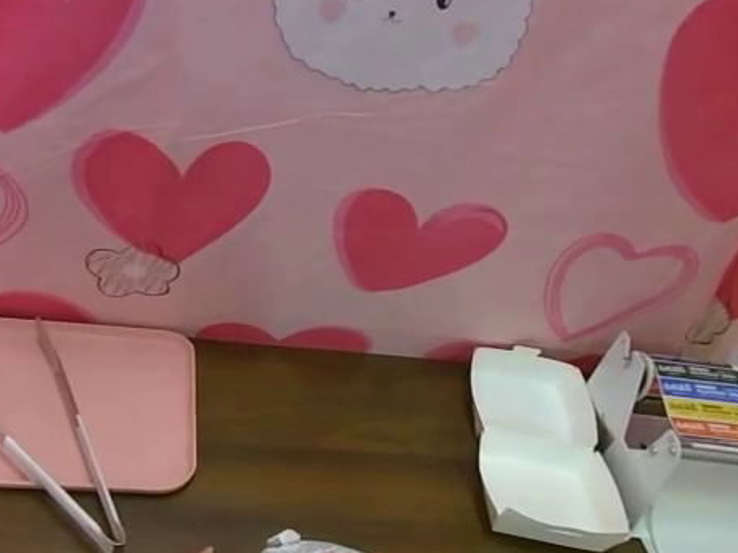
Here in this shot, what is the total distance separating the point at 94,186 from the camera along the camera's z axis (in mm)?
604

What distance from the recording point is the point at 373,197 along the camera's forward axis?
65.4cm

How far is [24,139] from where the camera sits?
0.565m

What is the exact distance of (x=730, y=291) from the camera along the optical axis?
2.892ft

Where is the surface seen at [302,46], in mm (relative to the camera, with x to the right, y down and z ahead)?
(-49, -180, 544)

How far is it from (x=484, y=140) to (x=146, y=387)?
1.244 ft

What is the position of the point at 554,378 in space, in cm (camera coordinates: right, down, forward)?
(19.9, 12.5, 86.0)

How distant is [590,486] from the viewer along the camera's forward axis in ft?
2.423

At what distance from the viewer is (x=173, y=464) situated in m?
0.615

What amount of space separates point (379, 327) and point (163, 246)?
0.830ft

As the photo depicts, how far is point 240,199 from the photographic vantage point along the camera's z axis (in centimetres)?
63.3

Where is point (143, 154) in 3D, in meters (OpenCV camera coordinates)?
(-0.179, -0.108, 0.585)

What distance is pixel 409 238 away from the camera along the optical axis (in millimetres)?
691

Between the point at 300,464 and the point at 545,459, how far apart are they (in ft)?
0.778

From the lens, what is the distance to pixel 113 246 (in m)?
0.658
